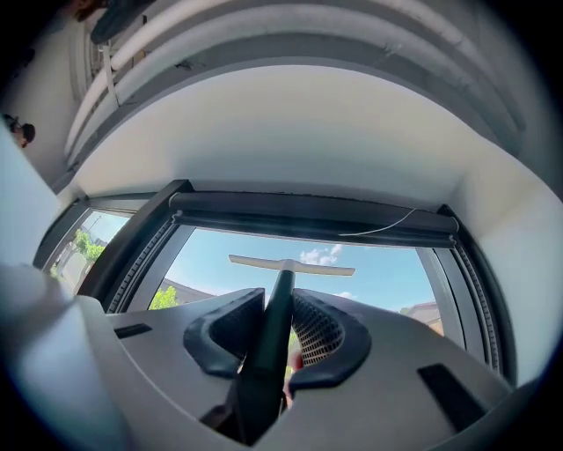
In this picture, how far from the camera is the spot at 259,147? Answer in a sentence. The distance between the lens and the spot at 259,147 is 290 millimeters.
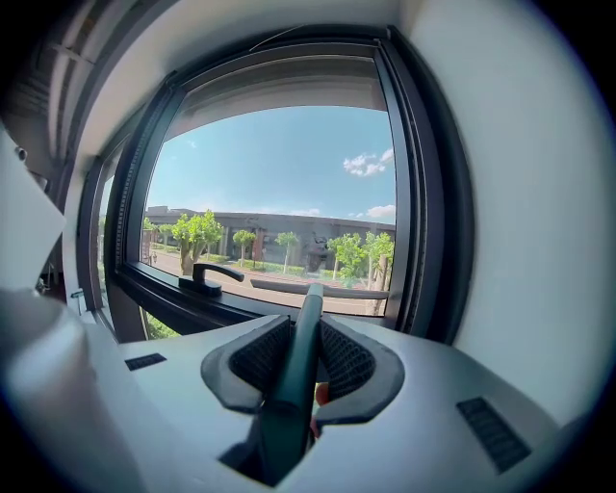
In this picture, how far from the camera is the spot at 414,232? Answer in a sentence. The distance between the lens and the spot at 414,232 is 189 millimeters.
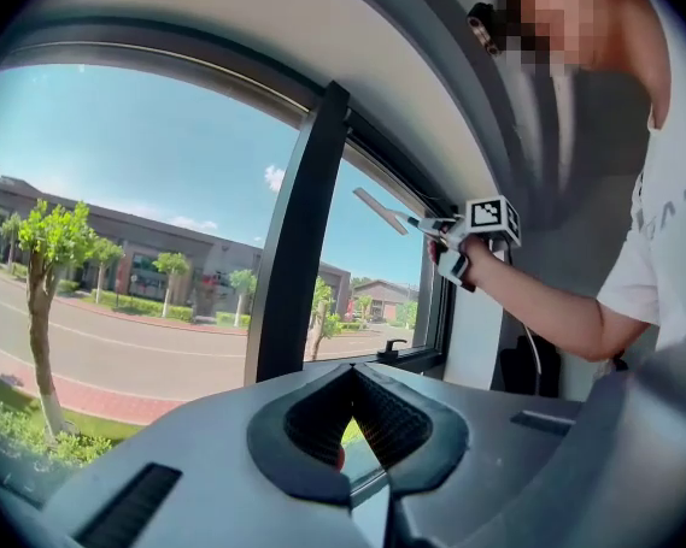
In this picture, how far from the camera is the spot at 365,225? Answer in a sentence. The distance between the lens and the spot at 365,225 is 654 millimeters.
